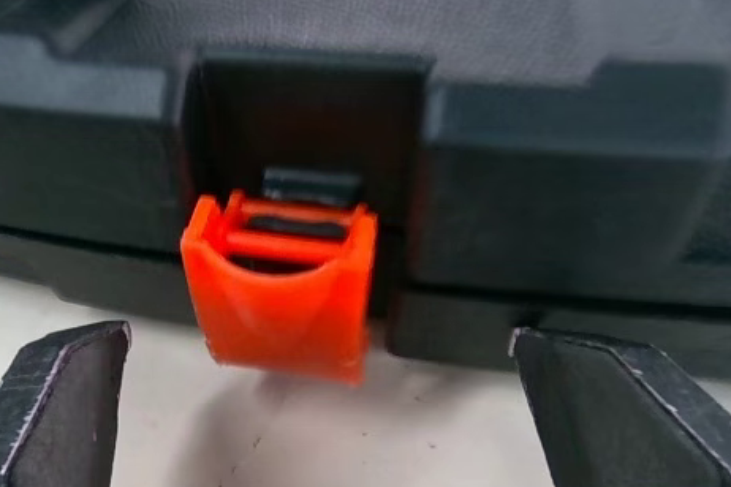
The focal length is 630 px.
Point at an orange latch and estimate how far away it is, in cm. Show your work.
Position in the image: (280, 282)
Edge pixels: (186, 274), (368, 295)
Apparent span = √((368 − 186)² + (295 − 274)²) = 183 px
Actual span ≈ 2.6 cm
Depth = focal length × actual span ÷ apparent span = 630 × 2.6 ÷ 183 = 9.0 cm
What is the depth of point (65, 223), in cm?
11.3
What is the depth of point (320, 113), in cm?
9.2
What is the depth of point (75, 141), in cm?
9.6
